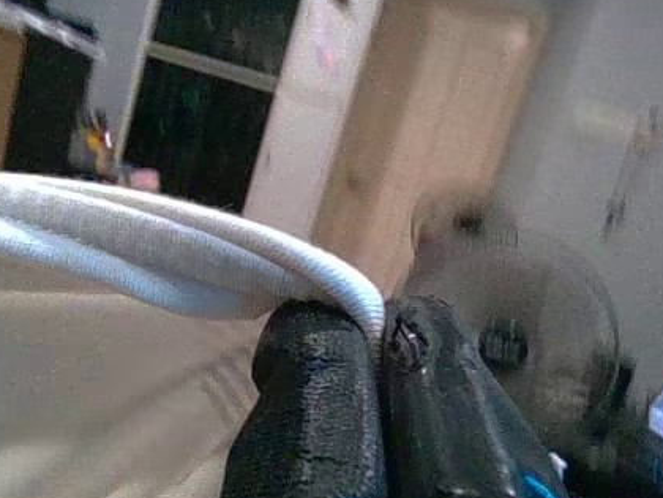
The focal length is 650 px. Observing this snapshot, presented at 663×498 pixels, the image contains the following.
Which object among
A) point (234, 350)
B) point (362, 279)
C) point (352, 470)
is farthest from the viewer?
point (234, 350)

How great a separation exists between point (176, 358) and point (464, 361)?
0.203 feet

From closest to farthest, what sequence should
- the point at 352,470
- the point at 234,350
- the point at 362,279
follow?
the point at 352,470, the point at 362,279, the point at 234,350

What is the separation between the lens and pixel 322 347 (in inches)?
2.87

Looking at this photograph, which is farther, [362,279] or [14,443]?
[14,443]

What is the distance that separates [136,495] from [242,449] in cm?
6.6

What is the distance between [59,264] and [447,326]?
5.0cm

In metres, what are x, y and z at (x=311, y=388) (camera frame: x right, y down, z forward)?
(-0.002, 0.015, 0.067)

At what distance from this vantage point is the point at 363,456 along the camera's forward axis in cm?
6.0

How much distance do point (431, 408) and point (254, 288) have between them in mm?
29

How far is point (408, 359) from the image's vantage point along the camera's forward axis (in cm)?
7.4

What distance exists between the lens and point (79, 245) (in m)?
0.08

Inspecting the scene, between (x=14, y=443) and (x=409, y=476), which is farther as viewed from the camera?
(x=14, y=443)

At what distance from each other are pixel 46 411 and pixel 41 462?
10 millimetres

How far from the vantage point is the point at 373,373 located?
73 millimetres

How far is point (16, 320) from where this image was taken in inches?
4.43

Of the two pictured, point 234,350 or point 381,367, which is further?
point 234,350

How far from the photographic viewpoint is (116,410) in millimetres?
120

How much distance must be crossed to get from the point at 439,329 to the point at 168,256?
0.118 ft

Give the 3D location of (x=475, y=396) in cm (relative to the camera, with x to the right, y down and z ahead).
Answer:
(1.5, 1.6, 6.8)

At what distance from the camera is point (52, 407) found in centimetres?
12.0

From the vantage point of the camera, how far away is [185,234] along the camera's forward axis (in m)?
0.08

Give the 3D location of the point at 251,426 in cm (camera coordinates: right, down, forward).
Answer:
(-0.9, 1.9, 6.8)
